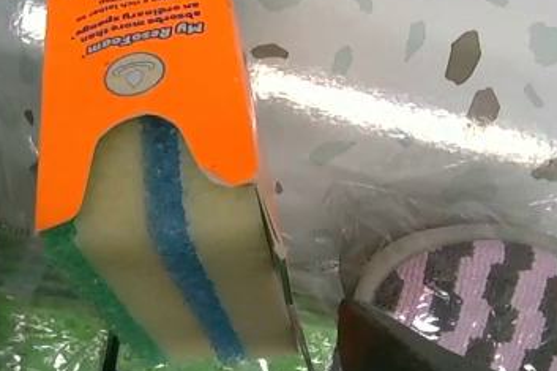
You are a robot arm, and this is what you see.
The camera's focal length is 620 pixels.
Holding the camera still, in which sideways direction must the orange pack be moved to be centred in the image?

Right.

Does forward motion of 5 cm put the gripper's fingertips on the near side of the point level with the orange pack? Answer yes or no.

No.

